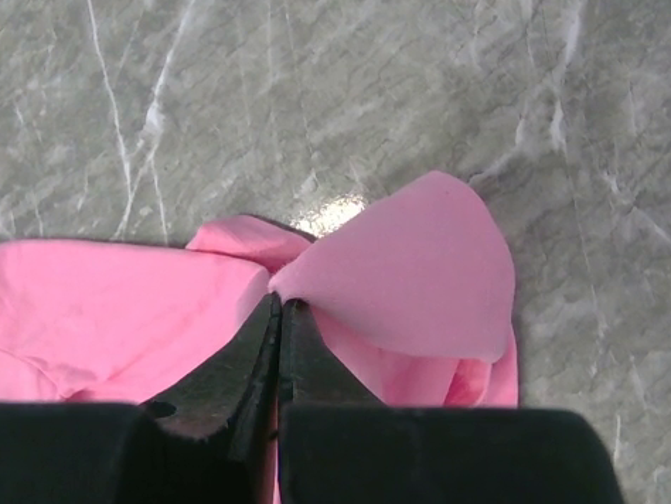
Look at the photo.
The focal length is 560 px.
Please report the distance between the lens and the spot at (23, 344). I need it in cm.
approximately 34.8 centimetres

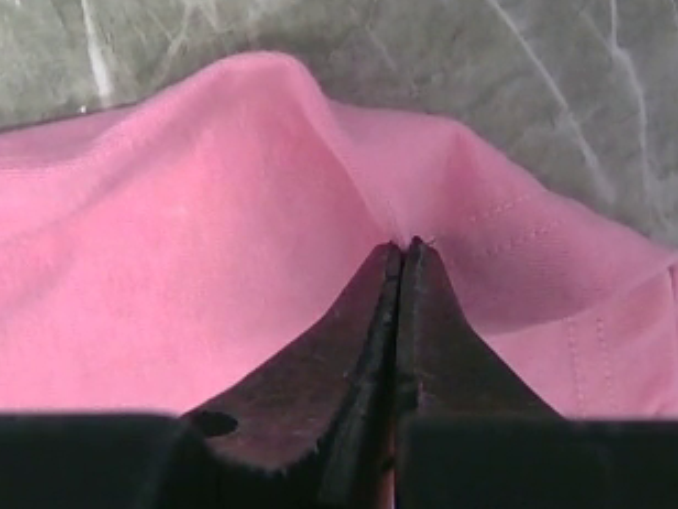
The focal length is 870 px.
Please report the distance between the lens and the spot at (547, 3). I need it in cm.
approximately 15.4 centimetres

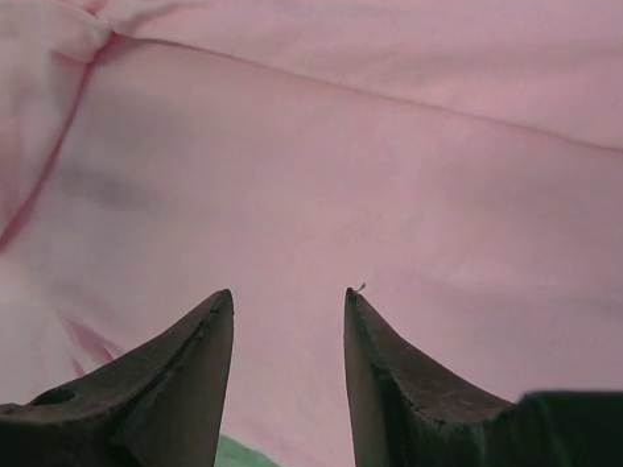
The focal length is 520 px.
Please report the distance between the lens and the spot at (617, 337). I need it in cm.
approximately 20.7 centimetres

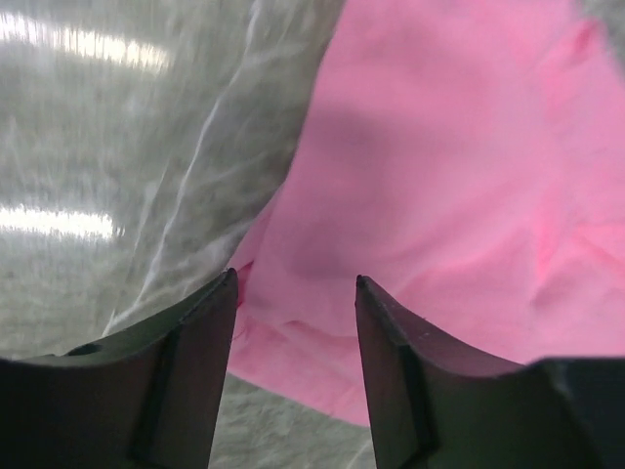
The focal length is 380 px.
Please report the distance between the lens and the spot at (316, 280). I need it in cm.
approximately 21.0 centimetres

